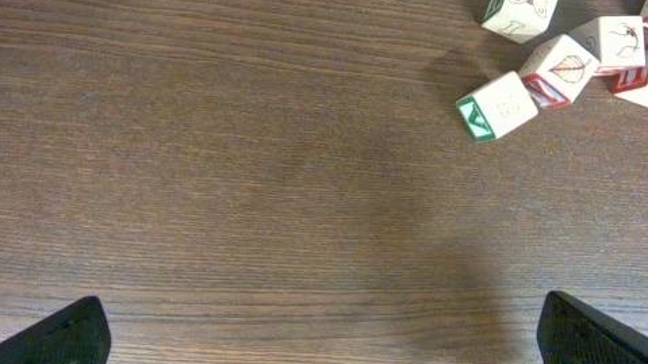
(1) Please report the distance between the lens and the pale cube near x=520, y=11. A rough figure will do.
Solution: Its depth is about 10 inches.
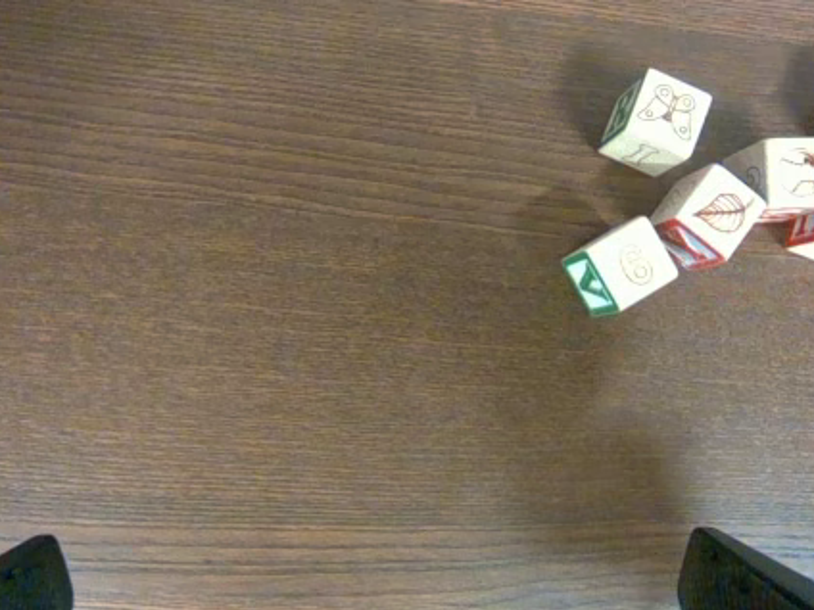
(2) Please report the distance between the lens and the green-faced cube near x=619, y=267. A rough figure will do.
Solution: Its depth is about 10 inches.
